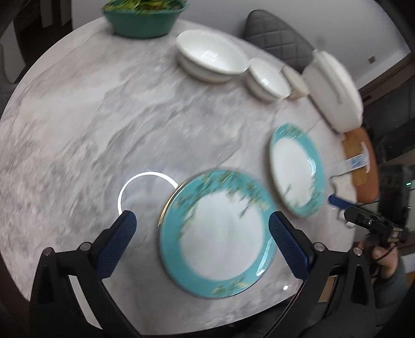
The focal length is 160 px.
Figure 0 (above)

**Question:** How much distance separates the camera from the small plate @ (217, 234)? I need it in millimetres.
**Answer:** Looks like 223 mm.

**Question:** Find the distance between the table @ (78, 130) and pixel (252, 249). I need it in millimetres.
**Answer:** roughly 338 mm

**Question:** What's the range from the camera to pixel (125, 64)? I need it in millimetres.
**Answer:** Looks like 237 mm.

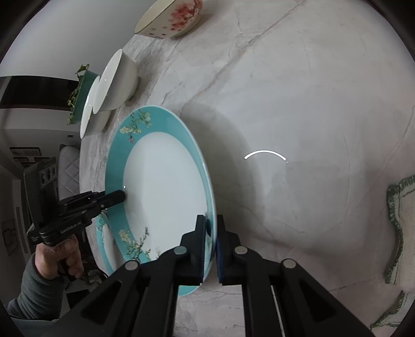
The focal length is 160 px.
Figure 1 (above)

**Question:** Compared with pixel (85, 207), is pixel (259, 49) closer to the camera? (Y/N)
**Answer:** Y

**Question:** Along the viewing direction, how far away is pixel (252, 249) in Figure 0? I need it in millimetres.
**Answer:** It's 236 mm away.

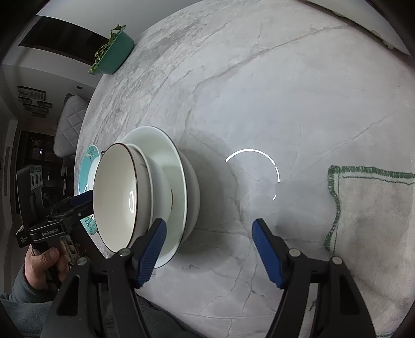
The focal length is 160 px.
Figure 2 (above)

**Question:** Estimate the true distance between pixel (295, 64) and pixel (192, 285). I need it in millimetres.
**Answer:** approx 300 mm

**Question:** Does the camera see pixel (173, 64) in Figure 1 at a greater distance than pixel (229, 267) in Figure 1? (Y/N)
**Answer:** Y

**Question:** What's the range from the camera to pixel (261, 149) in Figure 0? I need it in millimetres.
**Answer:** It's 298 mm away.

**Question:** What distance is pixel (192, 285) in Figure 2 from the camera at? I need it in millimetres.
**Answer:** Estimated at 170 mm.

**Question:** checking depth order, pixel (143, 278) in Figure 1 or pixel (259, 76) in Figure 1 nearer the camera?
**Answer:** Pretty sure it's pixel (143, 278) in Figure 1.

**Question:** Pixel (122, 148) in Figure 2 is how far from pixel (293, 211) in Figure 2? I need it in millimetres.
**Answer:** Approximately 161 mm.

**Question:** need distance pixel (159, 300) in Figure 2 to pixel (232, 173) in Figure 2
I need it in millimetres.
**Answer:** Roughly 241 mm.

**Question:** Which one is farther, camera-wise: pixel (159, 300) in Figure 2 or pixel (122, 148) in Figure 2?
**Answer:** It's pixel (159, 300) in Figure 2.

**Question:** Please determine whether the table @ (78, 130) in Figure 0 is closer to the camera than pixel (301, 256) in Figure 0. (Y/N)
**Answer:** N

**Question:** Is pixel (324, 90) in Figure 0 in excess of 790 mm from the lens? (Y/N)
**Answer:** N

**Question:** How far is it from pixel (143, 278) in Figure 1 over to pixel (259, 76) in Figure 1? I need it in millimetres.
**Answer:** roughly 159 mm

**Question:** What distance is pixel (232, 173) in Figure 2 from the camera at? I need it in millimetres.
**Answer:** It's 155 mm away.

